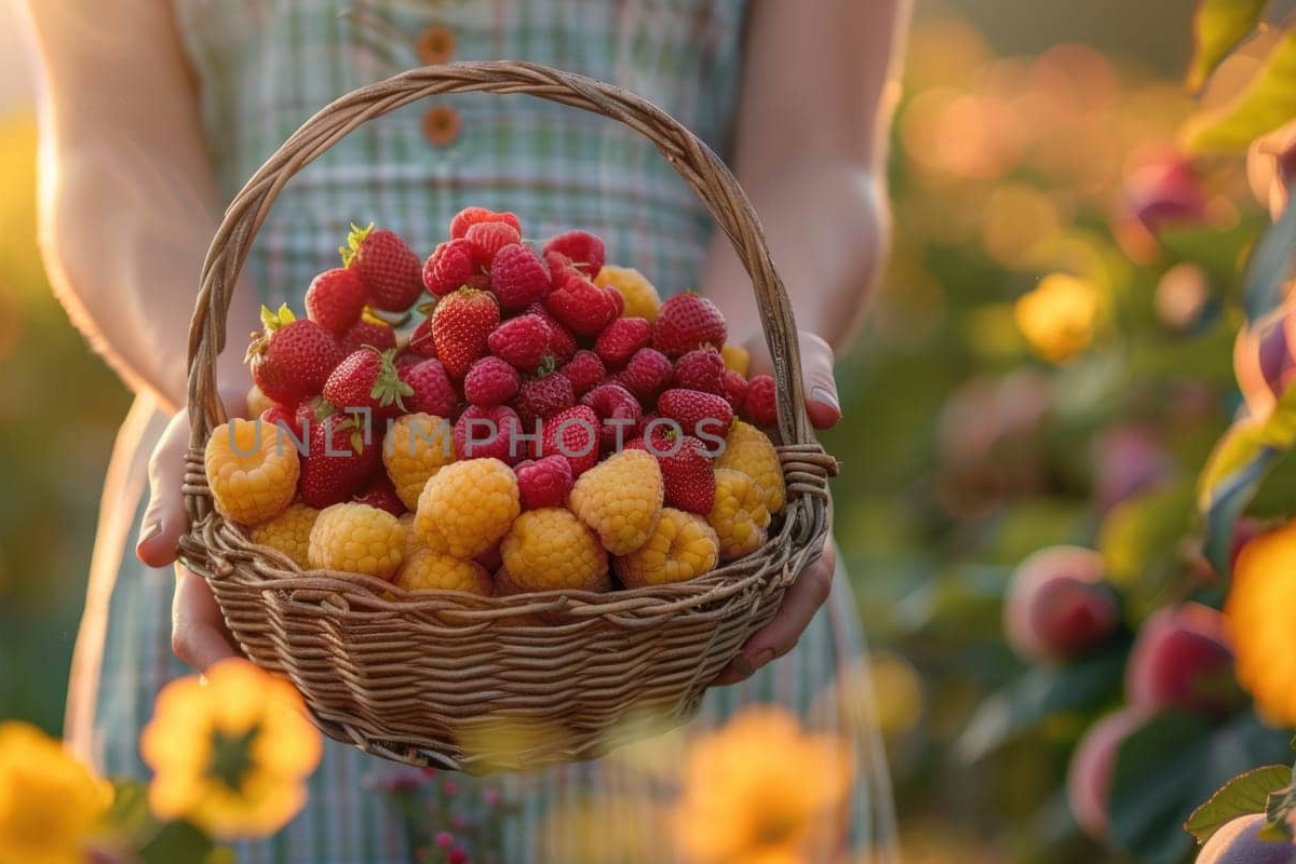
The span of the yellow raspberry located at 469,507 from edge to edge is 44 mm.
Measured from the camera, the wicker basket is 888 mm away.
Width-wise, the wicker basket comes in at 279 mm.
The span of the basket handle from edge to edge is 223 mm.
